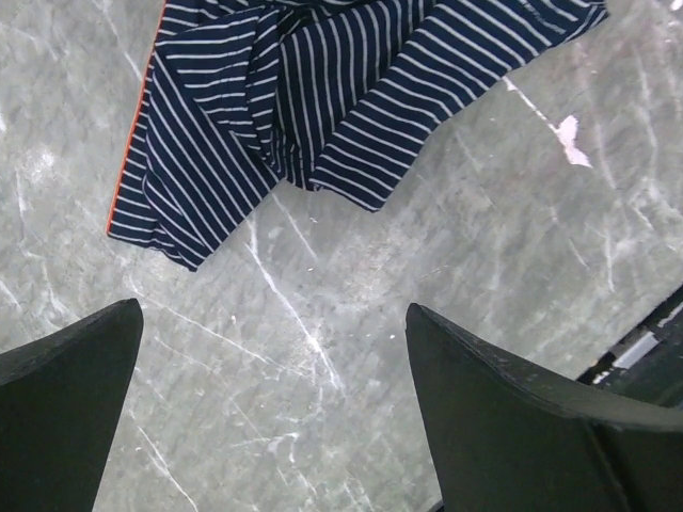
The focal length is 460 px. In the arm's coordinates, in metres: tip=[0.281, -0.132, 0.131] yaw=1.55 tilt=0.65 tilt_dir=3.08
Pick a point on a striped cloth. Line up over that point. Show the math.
Striped cloth: at (303, 90)
Where the gripper would land: (275, 238)
Error right in the picture ≈ 0.013 m
Error up in the picture ≈ 0.078 m
Picture right, in the arm's axes = (cos(yaw), sin(yaw)) = (cos(1.55), sin(1.55)) = (0.021, 1.000)
Picture up, in the arm's axes = (-sin(yaw), cos(yaw)) = (-1.000, 0.021)
Move = error right × picture right + error up × picture up = 0.013 × (0.021, 1.000) + 0.078 × (-1.000, 0.021) = (-0.078, 0.015) m
Goal = tip + move = (0.281, -0.132) + (-0.078, 0.015) = (0.203, -0.117) m
Length of the move = √((-0.078)² + 0.015²) = 0.079 m
Already lined up (within 0.02 m)? 0.079 ≥ 0.02, so no
